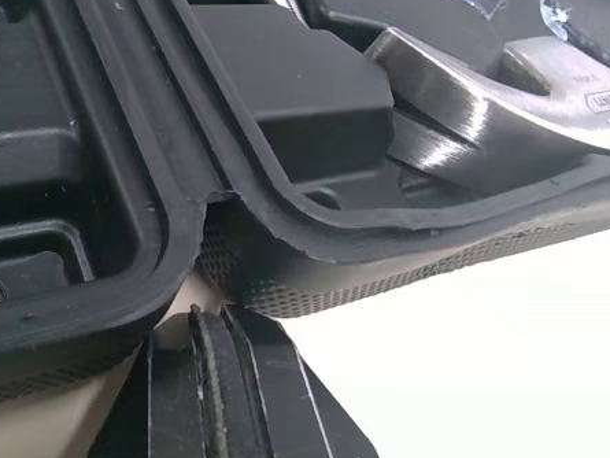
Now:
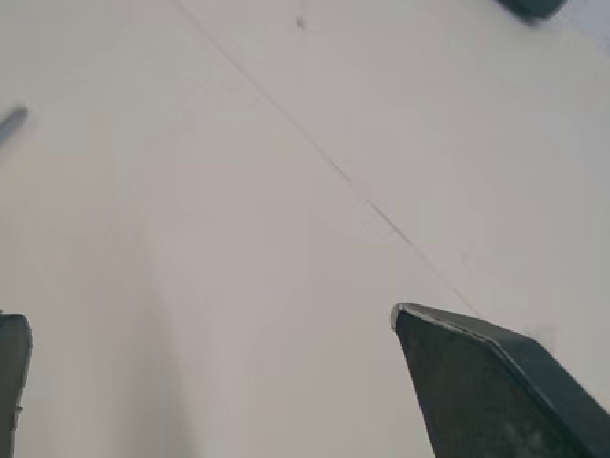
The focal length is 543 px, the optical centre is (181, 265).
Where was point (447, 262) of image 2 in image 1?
out of view
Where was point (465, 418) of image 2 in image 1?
on the gripper
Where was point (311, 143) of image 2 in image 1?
out of view
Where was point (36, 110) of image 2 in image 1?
out of view
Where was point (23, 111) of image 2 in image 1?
out of view
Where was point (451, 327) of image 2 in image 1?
on the gripper
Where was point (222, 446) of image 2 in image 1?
out of view
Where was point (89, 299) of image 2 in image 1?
out of view
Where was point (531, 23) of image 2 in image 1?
out of view
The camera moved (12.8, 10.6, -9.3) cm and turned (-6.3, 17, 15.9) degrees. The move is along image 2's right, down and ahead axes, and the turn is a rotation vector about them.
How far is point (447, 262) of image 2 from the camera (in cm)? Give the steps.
Match in image 1: out of view, so can't triangulate
Estimated depth ~ 23.9 cm
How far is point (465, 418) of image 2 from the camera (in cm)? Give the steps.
Match in image 1: it moves with the camera, so can't triangulate
Estimated depth ~ 7.6 cm
